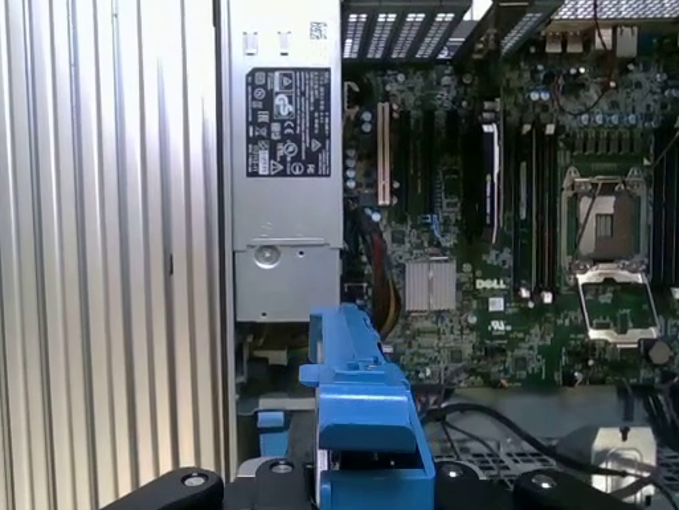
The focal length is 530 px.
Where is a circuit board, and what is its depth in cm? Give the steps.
Position in the image: (502, 315)
Endpoints: (522, 60), (527, 385)
Size in the image = √((527 − 522)² + (385 − 60)²) = 325 px
Actual size ≈ 28.7 cm
Distance from the camera = focal length × actual size ÷ size in the image = 530 × 28.7 ÷ 325 = 46.8 cm
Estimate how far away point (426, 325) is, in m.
0.47
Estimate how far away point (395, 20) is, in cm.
37.1
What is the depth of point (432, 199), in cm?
45.9
